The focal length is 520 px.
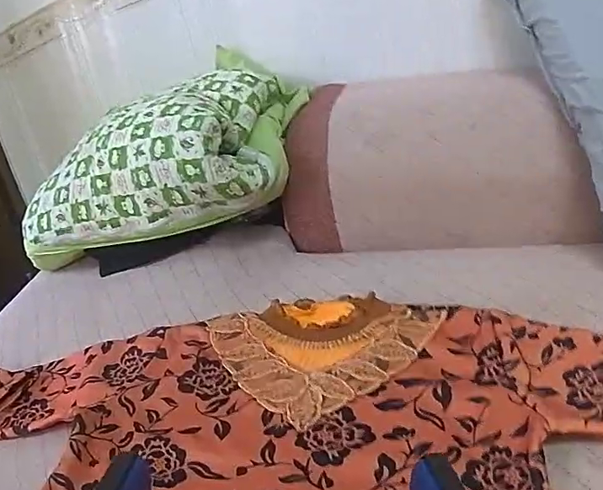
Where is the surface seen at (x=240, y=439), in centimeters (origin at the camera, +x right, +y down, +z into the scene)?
(-5.7, 18.2, 45.7)

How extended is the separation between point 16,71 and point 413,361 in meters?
1.30

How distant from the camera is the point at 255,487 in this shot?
0.40m

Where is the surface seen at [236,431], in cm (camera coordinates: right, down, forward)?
(-6.2, 17.8, 46.8)

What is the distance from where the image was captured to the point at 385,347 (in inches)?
20.87

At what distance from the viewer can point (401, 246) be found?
0.79 m

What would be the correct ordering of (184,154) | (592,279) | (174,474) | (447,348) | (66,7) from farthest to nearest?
(66,7), (184,154), (592,279), (447,348), (174,474)

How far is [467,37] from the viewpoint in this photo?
92.2cm

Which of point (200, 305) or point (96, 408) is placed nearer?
point (96, 408)

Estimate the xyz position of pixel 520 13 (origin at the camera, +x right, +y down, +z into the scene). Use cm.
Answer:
(36.9, -40.2, 75.9)

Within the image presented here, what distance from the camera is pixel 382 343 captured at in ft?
1.76

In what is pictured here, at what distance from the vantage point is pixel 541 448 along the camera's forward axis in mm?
376

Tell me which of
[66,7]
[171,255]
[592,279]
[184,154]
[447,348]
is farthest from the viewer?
[66,7]

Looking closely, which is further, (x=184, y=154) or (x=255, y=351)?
(x=184, y=154)

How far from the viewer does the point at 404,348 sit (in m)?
0.52

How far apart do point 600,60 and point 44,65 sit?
1254 mm

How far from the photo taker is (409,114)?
793 millimetres

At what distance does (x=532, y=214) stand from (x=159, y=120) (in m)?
0.58

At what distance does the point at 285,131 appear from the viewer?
889 millimetres

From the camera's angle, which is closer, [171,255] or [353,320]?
[353,320]

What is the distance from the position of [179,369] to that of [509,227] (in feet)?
1.67

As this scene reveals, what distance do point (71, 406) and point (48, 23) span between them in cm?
104.1

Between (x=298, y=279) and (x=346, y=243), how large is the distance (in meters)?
0.11
